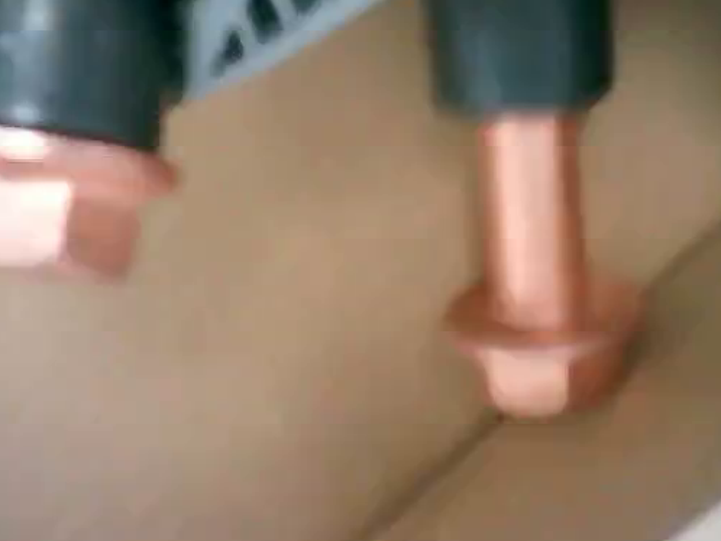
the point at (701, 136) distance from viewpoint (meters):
0.190
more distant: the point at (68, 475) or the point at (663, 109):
point at (663, 109)
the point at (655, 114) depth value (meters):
0.187
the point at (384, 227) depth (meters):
0.179
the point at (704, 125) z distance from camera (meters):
0.189
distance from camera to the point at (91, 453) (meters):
0.164
